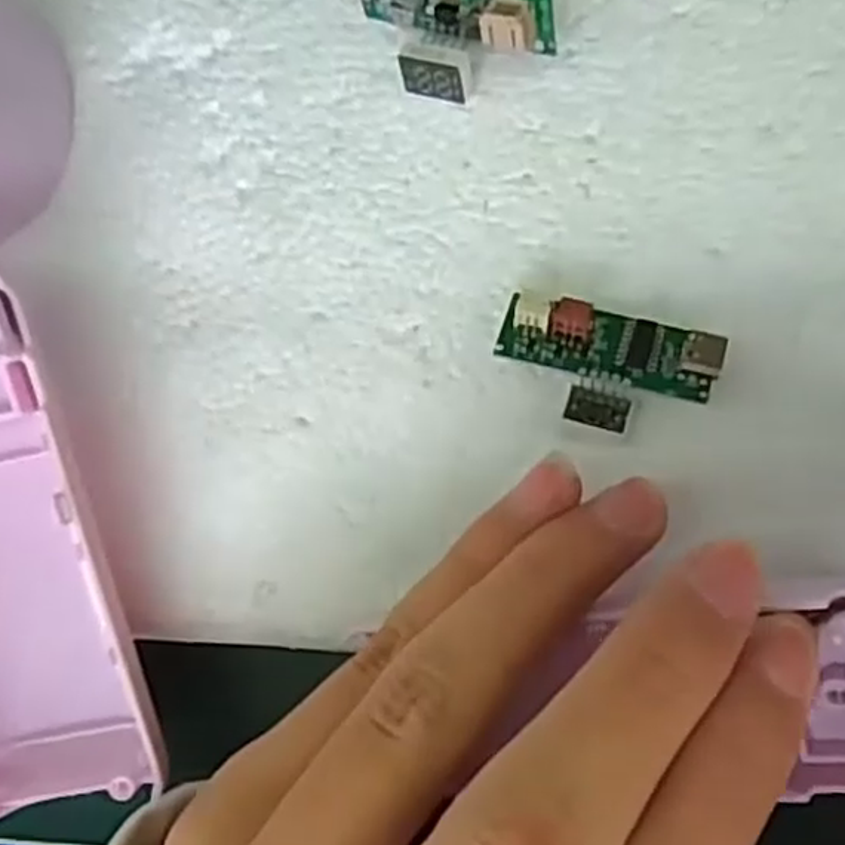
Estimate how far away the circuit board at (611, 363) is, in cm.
17.1
